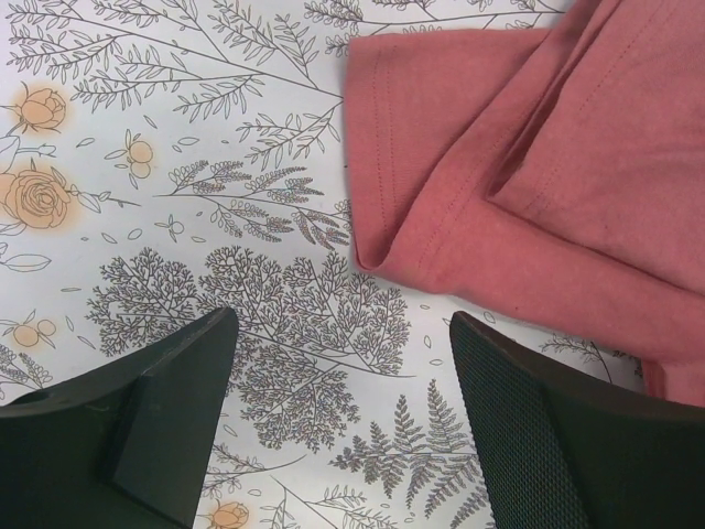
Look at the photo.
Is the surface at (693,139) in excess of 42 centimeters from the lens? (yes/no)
No.
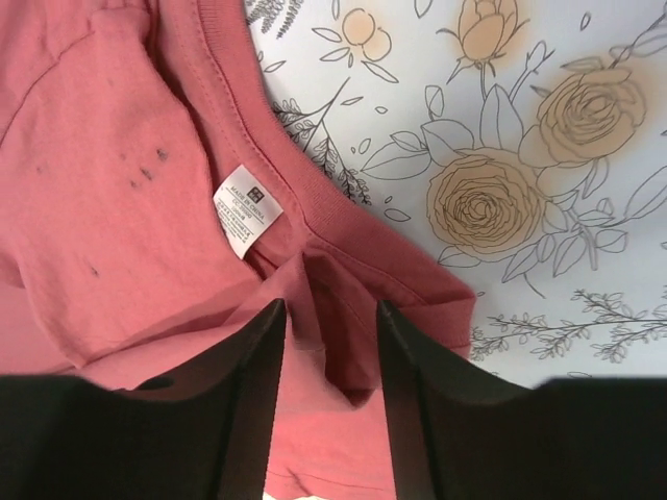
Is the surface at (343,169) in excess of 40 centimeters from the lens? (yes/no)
No.
